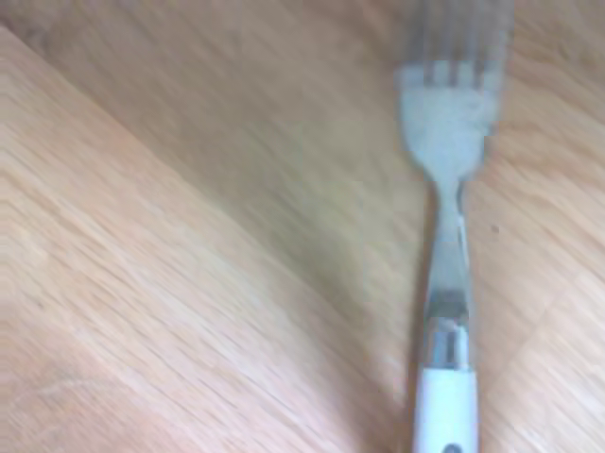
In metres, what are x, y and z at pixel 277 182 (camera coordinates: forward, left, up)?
(0.159, 0.009, 0.013)

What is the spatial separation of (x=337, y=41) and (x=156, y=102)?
2.10 inches

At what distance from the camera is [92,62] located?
6.31 inches

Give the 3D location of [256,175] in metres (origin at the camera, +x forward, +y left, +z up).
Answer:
(0.159, 0.015, 0.015)

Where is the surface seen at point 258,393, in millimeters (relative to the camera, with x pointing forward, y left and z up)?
(157, 14, -45)

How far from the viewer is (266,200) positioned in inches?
6.24

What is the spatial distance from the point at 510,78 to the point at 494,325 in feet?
0.220

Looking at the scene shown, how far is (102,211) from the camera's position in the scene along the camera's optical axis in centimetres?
15.9

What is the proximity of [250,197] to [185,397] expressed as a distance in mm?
58

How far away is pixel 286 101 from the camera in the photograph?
0.159m

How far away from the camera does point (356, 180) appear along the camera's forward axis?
6.24 inches

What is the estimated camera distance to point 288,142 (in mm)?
159

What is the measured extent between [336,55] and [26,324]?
0.374 ft

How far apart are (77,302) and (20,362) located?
2.3 centimetres

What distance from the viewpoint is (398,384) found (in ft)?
0.515

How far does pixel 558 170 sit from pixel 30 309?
0.150 m

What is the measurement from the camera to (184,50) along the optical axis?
0.525ft

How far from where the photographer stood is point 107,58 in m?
0.160
